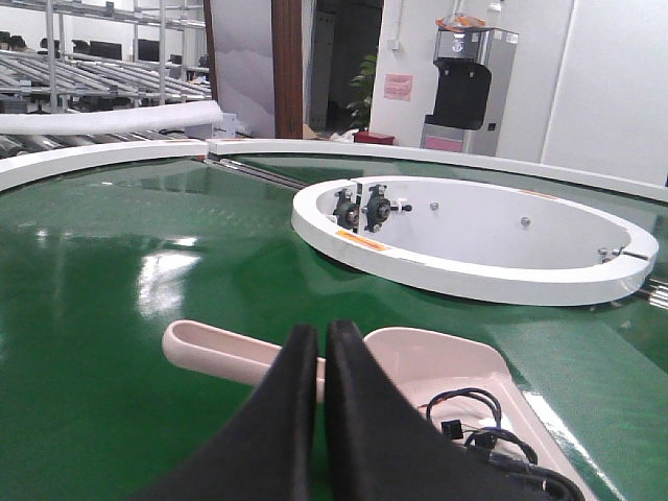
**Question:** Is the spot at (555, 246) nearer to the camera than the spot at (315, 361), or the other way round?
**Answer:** The spot at (315, 361) is in front.

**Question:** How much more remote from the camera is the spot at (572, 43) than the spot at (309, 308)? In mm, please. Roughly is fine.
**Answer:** by 2832mm

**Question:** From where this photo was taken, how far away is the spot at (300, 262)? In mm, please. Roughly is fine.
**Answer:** Around 694mm.

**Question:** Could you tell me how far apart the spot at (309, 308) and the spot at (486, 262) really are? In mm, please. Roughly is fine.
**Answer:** ~687mm

